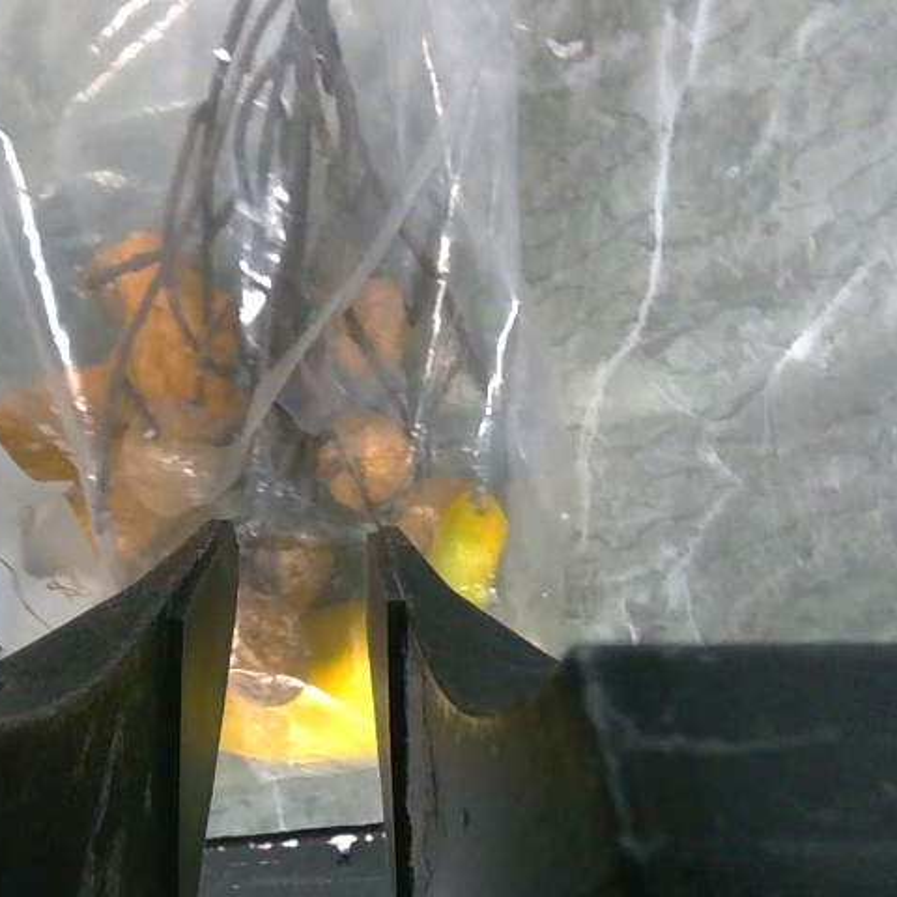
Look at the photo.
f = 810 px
<question>how far ahead along the gripper direction is the brown ball at pixel (367, 453)
I need it in centimetres.</question>
<answer>Approximately 2.7 centimetres.</answer>
<question>Which way to the brown ball at pixel (367, 453) from the tool tip, left or right?</question>
<answer>Right.</answer>
